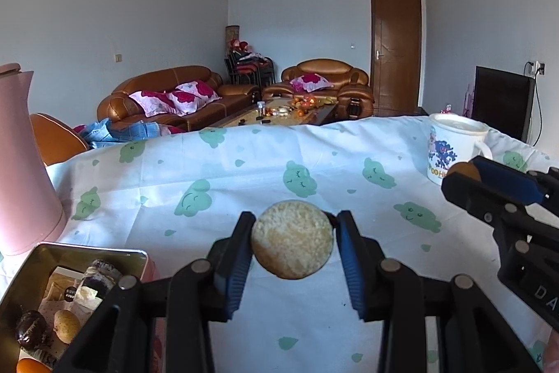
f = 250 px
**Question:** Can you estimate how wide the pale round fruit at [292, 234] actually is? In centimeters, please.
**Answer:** around 3.3 centimeters

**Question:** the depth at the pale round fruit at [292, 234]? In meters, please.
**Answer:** around 0.098 meters

